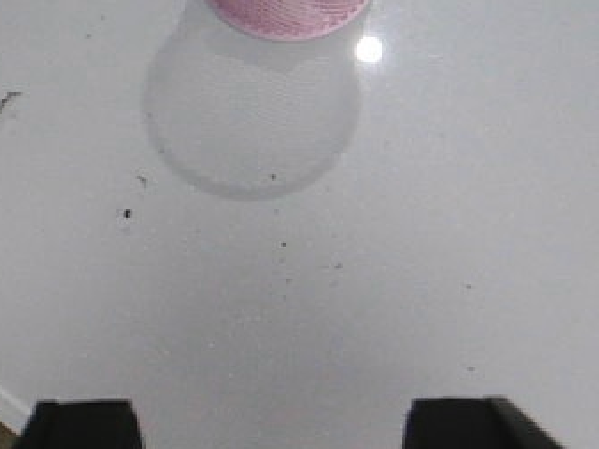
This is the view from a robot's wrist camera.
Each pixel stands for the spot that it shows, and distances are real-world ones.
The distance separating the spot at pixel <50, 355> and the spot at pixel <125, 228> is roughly 5.9 cm.
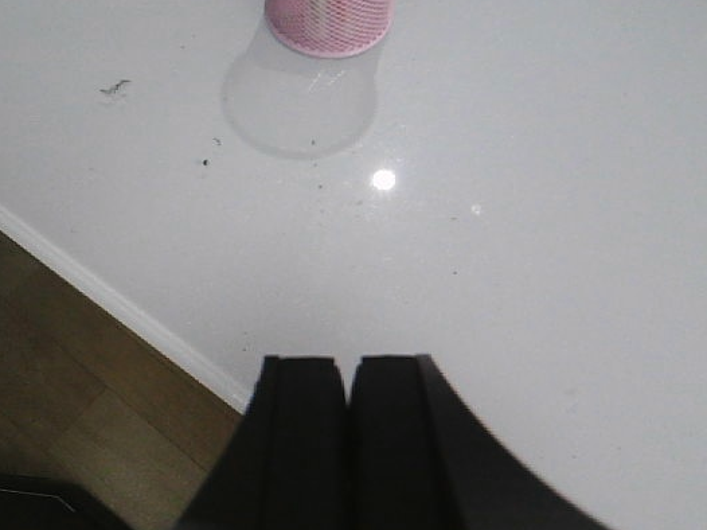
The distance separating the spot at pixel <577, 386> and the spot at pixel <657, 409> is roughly 3.8 cm.
